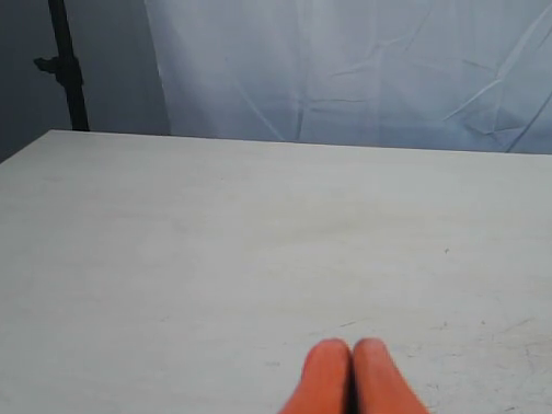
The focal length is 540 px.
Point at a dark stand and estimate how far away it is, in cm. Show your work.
Pixel: (62, 65)
Endpoints: (43, 71), (78, 63)
Span in the image = sqrt((78 - 43)^2 + (71 - 63)^2) = 36 px
Real span ≈ 4.7 cm
Depth = focal length * real span / span in the image = 540 * 4.7 / 36 = 70.5 cm
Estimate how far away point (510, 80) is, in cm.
68.5
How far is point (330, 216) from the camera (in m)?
0.533
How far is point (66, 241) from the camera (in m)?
0.484
